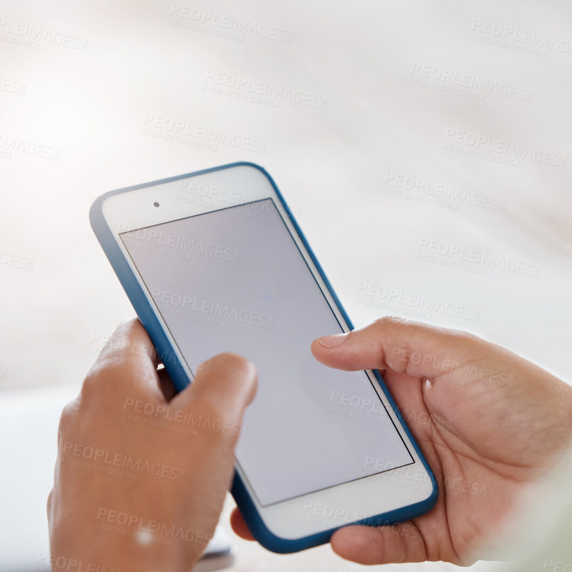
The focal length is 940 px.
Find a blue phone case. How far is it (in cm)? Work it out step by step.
Pixel: (185, 380)
Opposite edges: (109, 192), (357, 522)
Apparent span = √((357 - 109)² + (522 - 192)²) = 413 px
Actual span ≈ 15.2 cm
Distance = focal length · actual span / apparent span = 940 · 15.2 / 413 = 34.6 cm
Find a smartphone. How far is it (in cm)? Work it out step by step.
Pixel: (272, 321)
Opposite edges: (159, 179), (372, 523)
Apparent span = √((372 - 159)² + (523 - 179)²) = 405 px
Actual span ≈ 15.7 cm
Distance = focal length · actual span / apparent span = 940 · 15.7 / 405 = 36.4 cm
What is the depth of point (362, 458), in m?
0.360
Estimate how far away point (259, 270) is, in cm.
37.4
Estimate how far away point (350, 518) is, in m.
0.345
